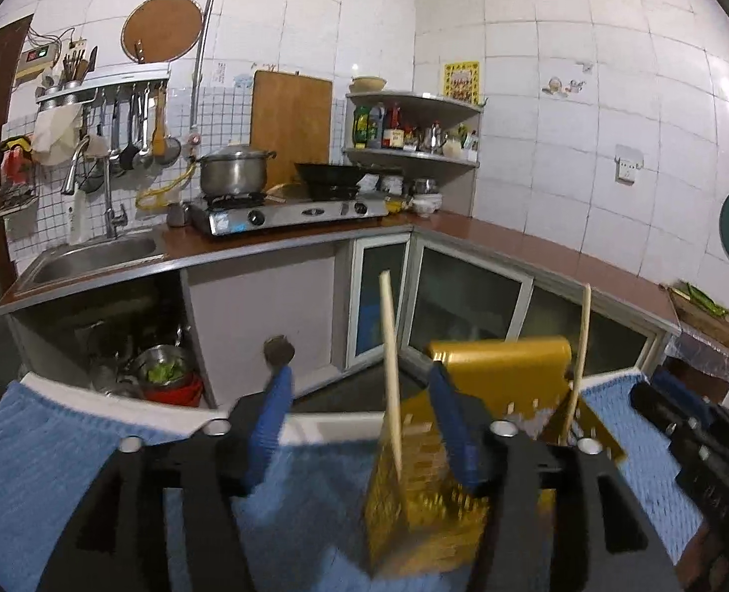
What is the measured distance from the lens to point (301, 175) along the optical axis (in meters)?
1.167

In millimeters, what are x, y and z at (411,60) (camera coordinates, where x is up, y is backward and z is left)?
(1553, -1587, -322)

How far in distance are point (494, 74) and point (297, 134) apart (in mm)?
1126

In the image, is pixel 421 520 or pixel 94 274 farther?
pixel 94 274

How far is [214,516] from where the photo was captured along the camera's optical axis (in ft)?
0.142

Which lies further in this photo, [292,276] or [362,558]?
[292,276]

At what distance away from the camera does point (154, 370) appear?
0.892 meters

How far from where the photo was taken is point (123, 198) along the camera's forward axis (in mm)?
898

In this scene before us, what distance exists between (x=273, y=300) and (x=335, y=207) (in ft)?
1.296

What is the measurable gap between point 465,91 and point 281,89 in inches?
40.32

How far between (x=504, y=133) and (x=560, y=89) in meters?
0.421

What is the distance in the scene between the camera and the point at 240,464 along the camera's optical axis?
0.062 metres

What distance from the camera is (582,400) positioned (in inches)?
6.81

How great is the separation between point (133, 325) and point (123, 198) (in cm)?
50.5

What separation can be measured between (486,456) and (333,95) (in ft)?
5.639

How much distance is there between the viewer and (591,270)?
937mm

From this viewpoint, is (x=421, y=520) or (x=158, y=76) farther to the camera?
(x=158, y=76)

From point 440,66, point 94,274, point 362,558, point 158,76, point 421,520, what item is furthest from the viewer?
point 440,66

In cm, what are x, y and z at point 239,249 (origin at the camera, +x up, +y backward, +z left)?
(12.9, -80.5, 34.7)

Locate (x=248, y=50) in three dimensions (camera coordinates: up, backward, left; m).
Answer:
(1.117, -0.993, 0.521)

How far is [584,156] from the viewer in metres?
1.066

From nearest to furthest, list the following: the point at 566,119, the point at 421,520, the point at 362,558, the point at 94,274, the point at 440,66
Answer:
the point at 421,520 → the point at 362,558 → the point at 94,274 → the point at 566,119 → the point at 440,66

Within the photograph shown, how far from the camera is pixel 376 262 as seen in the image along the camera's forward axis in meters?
1.209
